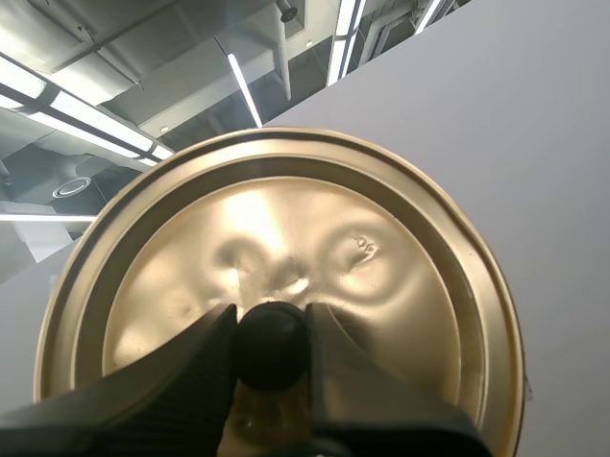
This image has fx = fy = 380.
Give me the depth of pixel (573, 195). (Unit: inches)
16.2 in.
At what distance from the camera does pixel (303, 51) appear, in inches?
108.1 in.
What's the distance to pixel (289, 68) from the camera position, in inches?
114.5 in.
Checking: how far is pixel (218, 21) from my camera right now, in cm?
200.6 cm.
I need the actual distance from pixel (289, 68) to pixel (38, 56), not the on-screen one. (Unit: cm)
167.3 cm.
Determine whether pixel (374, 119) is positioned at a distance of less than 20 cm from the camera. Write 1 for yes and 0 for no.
0
